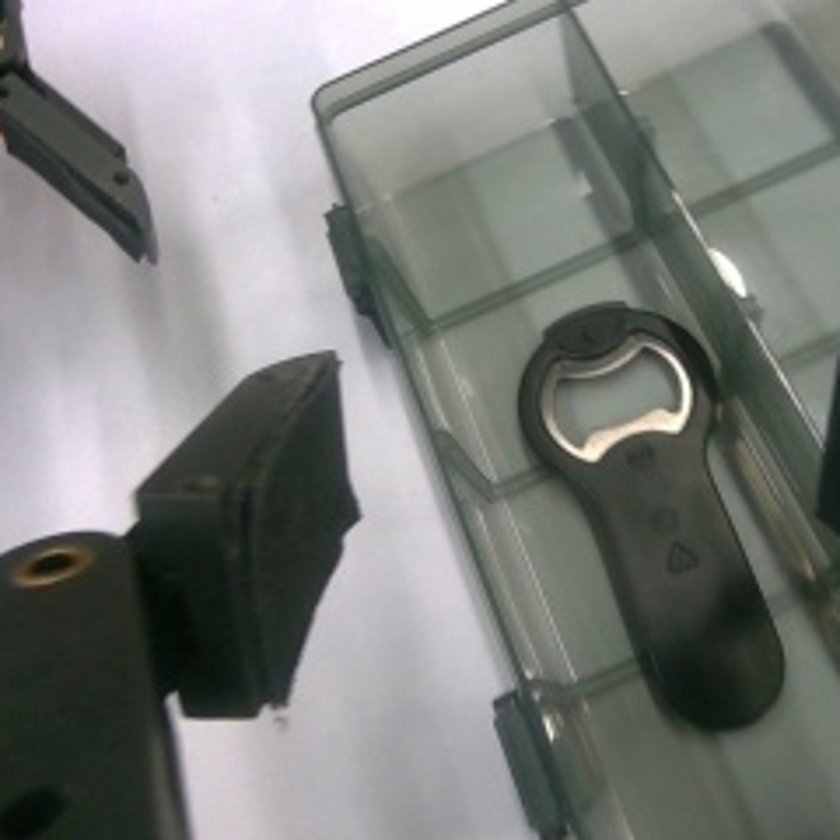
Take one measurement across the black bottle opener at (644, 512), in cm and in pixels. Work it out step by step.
Physical span ≈ 9.8 cm
Endpoints: (593, 306), (698, 727)
Span in the image = √((698 − 593)² + (727 − 306)²) = 434 px
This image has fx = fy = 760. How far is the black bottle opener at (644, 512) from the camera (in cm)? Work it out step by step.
Distance from the camera = focal length × physical span ÷ span in the image = 760 × 9.8 ÷ 434 = 17.2 cm
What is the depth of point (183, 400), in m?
0.210
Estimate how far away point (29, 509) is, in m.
0.208
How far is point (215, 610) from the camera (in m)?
0.072
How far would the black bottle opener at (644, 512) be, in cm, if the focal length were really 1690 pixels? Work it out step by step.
Distance from the camera = focal length × physical span ÷ span in the image = 1690 × 9.8 ÷ 434 = 38.2 cm
